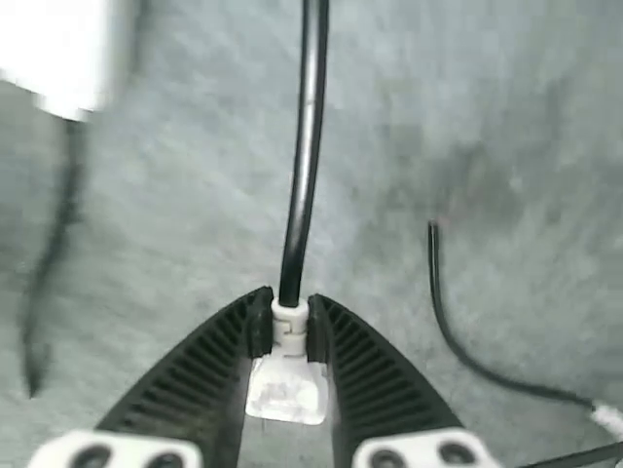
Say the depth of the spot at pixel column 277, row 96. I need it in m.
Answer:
Approximately 0.155 m.
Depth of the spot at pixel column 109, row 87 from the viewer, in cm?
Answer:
Approximately 15.0 cm.
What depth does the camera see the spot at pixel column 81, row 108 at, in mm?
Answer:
Approximately 145 mm.
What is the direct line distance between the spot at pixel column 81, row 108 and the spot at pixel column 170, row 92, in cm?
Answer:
Approximately 2.9 cm.
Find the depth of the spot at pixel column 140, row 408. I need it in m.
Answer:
Approximately 0.083 m.
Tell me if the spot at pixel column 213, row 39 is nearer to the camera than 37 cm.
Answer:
Yes.
